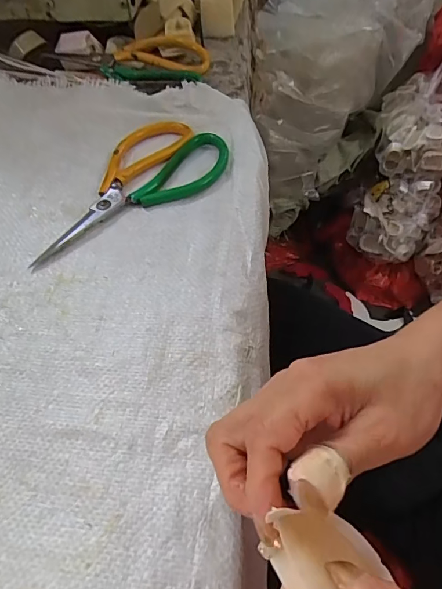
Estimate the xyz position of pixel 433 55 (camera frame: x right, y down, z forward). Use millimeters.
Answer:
(485, -548, 1009)

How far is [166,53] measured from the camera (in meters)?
0.50

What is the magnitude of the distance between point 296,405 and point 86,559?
0.465 feet

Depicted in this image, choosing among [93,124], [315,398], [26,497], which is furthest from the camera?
[93,124]

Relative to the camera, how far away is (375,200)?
1027 mm

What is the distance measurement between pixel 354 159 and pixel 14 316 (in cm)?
92.2

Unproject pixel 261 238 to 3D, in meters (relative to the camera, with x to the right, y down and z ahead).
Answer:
(0.032, -0.044, 0.350)

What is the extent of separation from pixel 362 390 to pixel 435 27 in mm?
1144

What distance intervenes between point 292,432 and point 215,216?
0.715ft

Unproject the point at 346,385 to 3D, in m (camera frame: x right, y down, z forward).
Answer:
(0.053, 0.038, 0.186)

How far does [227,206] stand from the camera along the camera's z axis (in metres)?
0.36

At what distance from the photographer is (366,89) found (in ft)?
3.18

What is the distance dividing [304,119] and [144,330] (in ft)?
2.48

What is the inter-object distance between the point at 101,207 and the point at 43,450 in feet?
0.64

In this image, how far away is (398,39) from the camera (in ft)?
3.14

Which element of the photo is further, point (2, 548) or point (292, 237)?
point (292, 237)

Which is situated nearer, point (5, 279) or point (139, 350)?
point (139, 350)

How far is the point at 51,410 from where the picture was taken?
10.74 inches

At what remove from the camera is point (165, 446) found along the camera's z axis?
257mm

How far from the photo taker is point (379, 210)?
3.351 feet

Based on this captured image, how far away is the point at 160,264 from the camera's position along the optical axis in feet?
1.10

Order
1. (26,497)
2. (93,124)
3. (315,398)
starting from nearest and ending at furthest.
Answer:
(315,398) < (26,497) < (93,124)

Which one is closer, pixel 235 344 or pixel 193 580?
pixel 193 580
